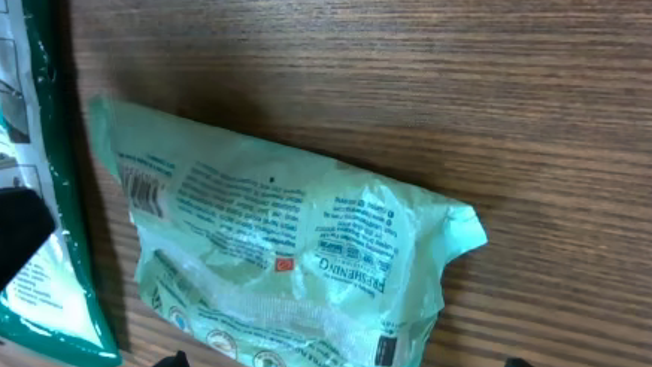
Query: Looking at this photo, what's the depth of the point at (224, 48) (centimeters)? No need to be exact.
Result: 15
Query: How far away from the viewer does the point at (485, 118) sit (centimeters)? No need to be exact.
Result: 12
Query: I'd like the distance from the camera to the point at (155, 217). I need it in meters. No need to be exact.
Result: 0.16
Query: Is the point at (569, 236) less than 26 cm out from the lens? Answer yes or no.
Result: yes
